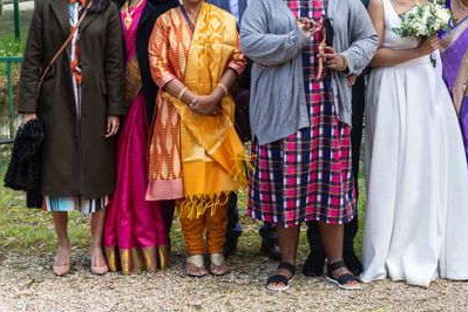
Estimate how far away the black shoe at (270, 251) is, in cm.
569.5
